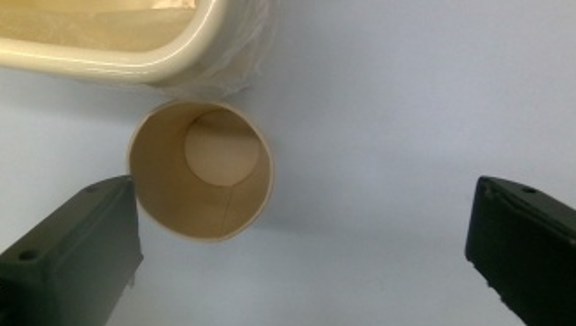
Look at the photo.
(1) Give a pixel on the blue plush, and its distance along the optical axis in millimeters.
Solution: This image doesn't seem to have a blue plush in it.
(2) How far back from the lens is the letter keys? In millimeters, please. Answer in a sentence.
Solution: I can't find the letter keys in this picture.
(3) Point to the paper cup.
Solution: (200,170)
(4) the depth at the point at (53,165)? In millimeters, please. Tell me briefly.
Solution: Somewhere near 263 millimetres.
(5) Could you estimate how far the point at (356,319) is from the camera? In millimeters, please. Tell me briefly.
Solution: Close to 291 millimetres.
